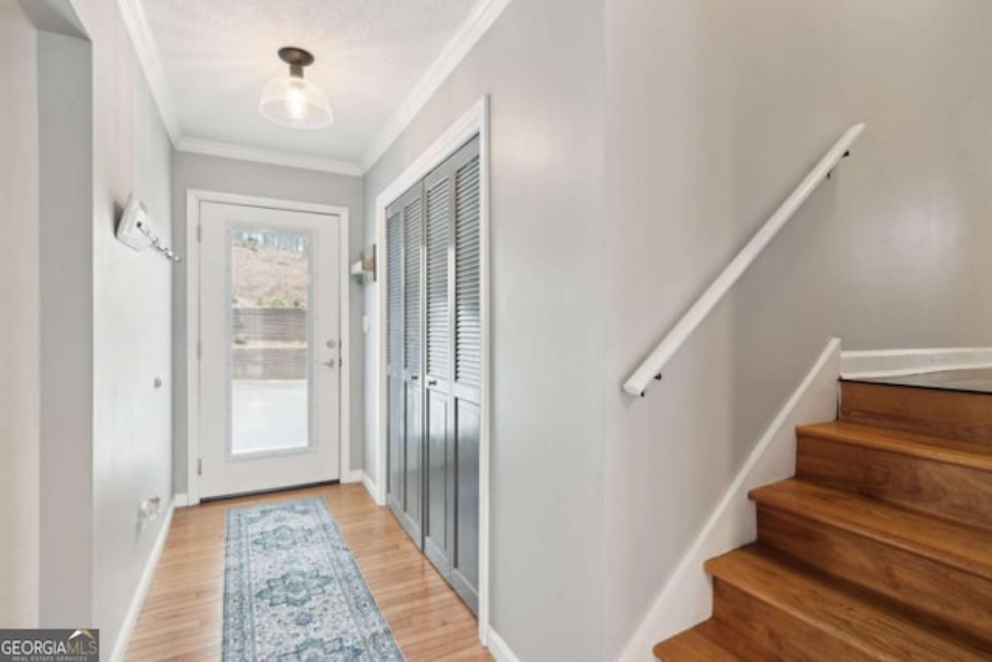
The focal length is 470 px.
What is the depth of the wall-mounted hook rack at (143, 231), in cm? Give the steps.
Endpoints: (129, 195), (176, 262)
Actual span ≈ 32.0 cm
Span in the image = √((176 - 129)² + (262 - 195)²) = 82 px
Depth = focal length × actual span / span in the image = 470 × 32.0 / 82 = 183.4 cm
